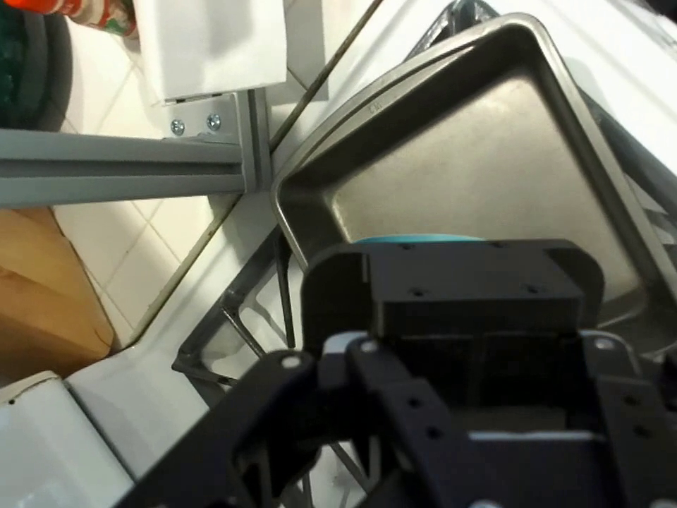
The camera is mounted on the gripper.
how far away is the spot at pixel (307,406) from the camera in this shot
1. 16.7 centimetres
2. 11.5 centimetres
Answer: 2. 11.5 centimetres
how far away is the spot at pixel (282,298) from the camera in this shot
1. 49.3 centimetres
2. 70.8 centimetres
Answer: 1. 49.3 centimetres
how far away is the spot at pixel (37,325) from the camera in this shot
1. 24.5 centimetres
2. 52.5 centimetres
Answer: 2. 52.5 centimetres
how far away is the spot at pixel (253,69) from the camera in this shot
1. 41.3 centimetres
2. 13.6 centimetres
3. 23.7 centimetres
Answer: 1. 41.3 centimetres
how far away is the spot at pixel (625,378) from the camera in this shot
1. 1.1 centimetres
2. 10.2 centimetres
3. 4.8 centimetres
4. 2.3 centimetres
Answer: 2. 10.2 centimetres
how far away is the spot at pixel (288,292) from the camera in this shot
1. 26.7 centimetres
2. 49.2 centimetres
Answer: 2. 49.2 centimetres
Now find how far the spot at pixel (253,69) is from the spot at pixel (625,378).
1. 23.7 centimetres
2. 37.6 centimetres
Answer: 2. 37.6 centimetres
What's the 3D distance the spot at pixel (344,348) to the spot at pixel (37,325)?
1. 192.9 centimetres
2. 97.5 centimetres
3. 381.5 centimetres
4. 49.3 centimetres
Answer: 4. 49.3 centimetres
